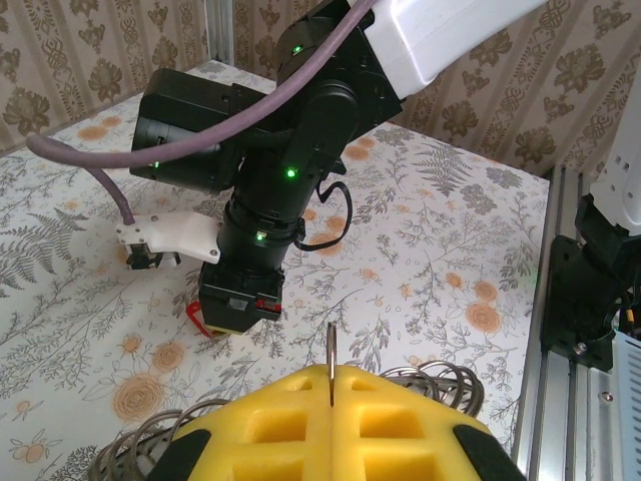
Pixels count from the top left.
Between the point at (x=293, y=150) and the point at (x=449, y=383), the nearer to the camera turns out to be the point at (x=293, y=150).
From the look of it, the point at (x=6, y=191) is 19.1 inches from the camera.
The distance between the lens and the point at (x=311, y=354) is 15.2 inches.
Measured from the camera, the point at (x=284, y=345) is 15.3 inches away.
From the look of it, the point at (x=41, y=246) is 17.1 inches from the camera.
From the point at (x=6, y=191) to the point at (x=573, y=101) it is 32.8 inches.
Measured from the camera, the point at (x=573, y=101) is 24.7 inches away.
A string stretched from the point at (x=284, y=345) to the point at (x=449, y=383) would measure 6.5 inches.
